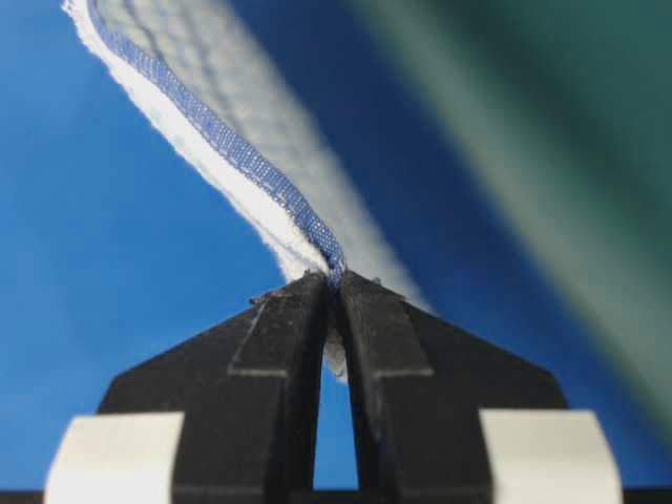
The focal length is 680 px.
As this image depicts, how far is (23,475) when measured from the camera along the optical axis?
0.335 meters
